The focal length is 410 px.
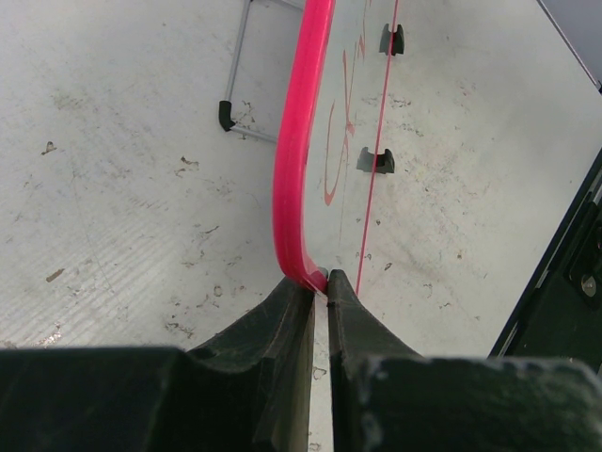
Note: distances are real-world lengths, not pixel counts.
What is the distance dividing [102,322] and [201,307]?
0.224 ft

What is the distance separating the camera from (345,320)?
9.3 centimetres

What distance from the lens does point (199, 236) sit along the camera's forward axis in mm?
333

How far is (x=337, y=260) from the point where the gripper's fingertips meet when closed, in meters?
0.228

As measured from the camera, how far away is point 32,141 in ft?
0.990

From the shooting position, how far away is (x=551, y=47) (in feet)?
1.910

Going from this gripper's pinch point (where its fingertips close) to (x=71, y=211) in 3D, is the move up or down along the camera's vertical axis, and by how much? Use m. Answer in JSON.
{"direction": "up", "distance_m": 0.029}

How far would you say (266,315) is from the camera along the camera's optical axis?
9.7 centimetres

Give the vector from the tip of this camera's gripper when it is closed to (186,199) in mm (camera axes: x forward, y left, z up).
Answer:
(185, 98, 40)

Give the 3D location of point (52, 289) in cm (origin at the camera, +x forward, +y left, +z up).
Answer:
(28.9, 16.9, -4.4)

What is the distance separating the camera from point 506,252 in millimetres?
466

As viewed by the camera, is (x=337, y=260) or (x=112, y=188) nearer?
(x=112, y=188)

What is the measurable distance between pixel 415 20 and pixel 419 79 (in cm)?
7.9

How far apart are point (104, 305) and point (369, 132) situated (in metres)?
0.284

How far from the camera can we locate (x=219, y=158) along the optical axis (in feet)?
1.152

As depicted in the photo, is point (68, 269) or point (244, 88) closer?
point (68, 269)

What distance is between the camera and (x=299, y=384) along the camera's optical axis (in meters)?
0.096

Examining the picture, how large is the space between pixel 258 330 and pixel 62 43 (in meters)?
0.331

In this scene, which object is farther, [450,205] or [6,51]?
[450,205]

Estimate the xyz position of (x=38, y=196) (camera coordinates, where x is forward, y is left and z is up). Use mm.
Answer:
(296, 183, 20)

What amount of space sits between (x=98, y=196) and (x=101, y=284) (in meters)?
0.065

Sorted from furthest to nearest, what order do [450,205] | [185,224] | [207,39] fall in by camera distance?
[450,205] > [207,39] > [185,224]

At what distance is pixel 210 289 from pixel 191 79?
0.178 meters

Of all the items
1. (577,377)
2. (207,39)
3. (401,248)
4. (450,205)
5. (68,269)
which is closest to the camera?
(577,377)

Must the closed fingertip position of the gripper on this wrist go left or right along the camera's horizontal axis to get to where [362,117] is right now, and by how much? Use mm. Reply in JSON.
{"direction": "right", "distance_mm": 57}

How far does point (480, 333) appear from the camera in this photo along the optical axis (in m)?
0.428

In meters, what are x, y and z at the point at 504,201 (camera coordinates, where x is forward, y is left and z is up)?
(0.480, -0.250, 0.031)
